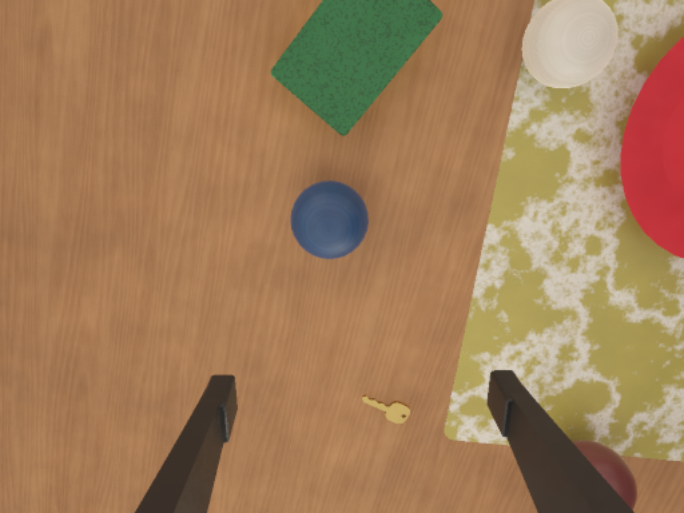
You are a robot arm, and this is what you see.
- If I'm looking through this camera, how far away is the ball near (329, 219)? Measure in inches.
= 13.0
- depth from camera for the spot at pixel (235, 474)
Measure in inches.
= 18.3
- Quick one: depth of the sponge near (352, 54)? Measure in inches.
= 12.8
